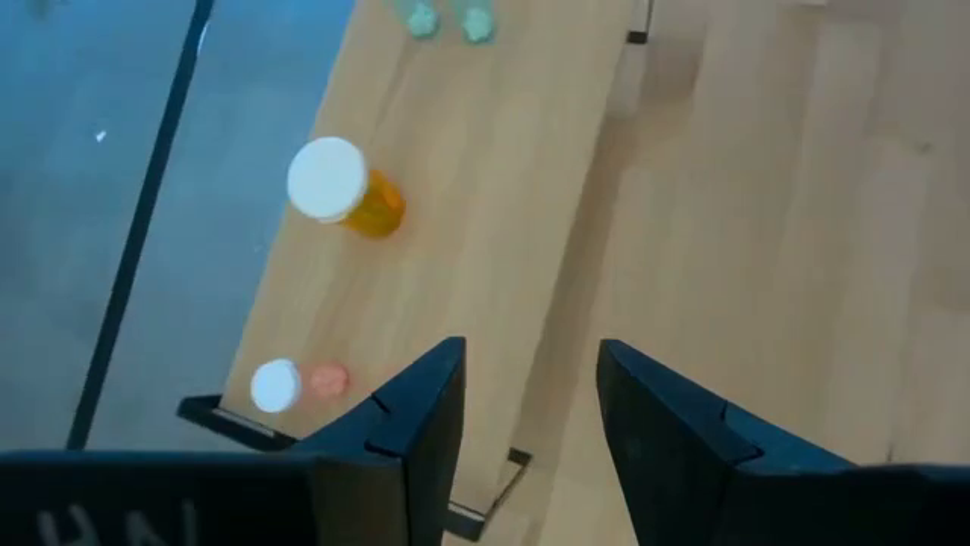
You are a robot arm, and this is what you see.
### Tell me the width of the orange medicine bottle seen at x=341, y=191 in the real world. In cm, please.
Measured across, the orange medicine bottle seen at x=341, y=191 comes to 4.0 cm.

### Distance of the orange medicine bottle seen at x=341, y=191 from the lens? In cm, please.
The orange medicine bottle seen at x=341, y=191 appears at a camera distance of 26.4 cm.

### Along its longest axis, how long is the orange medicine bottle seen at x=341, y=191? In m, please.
From one end to the other, the orange medicine bottle seen at x=341, y=191 is roughly 0.073 m.

